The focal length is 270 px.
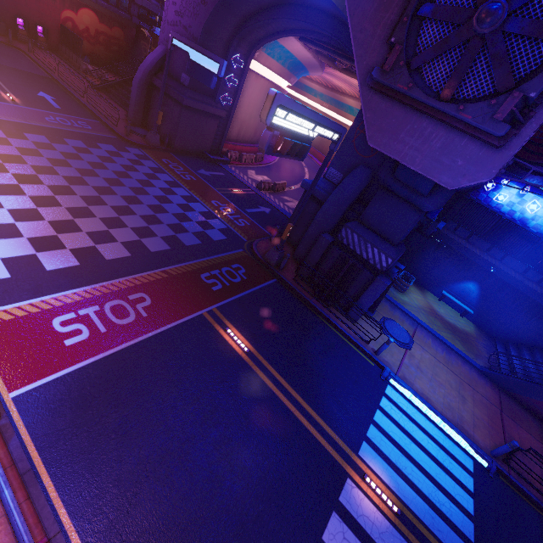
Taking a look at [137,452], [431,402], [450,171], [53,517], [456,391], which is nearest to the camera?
[53,517]

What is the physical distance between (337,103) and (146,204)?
4897 centimetres

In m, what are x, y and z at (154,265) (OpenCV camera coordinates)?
(-4.75, -0.22, 11.06)

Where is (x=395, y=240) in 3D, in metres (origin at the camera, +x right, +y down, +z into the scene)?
(5.74, -1.43, 12.55)

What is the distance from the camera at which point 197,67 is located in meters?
16.9

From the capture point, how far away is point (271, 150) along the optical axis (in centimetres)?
861

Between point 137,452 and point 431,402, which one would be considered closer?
point 137,452

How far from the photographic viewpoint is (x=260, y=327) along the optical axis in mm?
10914

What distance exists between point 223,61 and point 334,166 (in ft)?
29.1

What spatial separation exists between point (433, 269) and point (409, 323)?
295 inches

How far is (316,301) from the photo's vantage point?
13781 millimetres

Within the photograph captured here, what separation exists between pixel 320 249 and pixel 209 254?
5.59 m

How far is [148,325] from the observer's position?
8812mm

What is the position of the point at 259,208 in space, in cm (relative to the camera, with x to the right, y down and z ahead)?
(-95, -486, 2086)

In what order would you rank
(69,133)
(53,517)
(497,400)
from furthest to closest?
(69,133), (497,400), (53,517)

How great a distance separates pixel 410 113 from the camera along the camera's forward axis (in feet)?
28.6

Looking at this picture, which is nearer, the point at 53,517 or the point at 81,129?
the point at 53,517

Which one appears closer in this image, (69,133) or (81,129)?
(69,133)

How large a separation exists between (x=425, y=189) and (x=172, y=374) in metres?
11.6

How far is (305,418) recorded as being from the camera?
8617mm

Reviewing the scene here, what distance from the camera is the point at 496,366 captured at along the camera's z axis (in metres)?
16.7

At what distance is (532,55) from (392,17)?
4.11 m

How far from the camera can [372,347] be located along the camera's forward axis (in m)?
12.8
